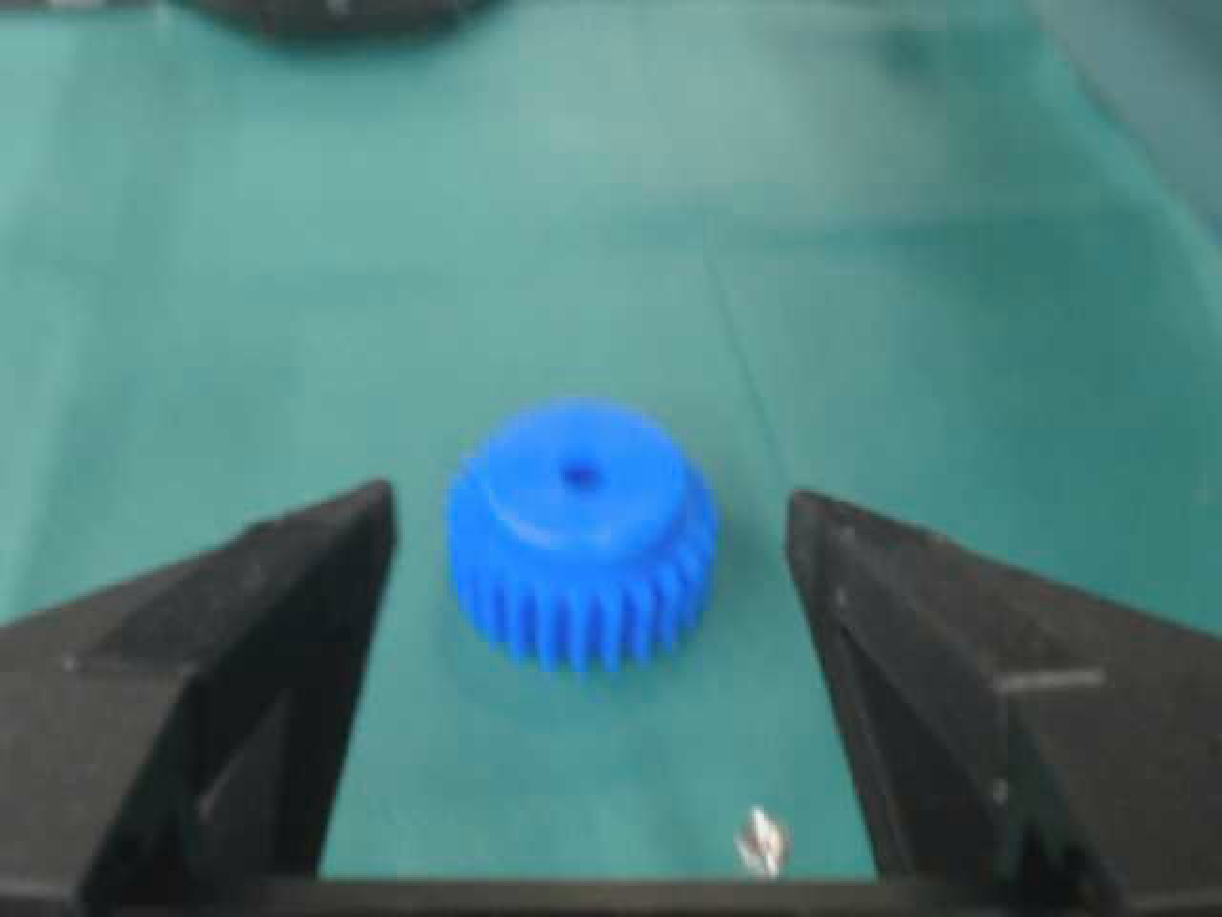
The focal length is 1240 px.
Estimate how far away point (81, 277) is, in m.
0.48
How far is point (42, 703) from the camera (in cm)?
8.6
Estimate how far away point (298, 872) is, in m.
0.12
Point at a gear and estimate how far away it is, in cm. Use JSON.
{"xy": [583, 516], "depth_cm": 34.1}
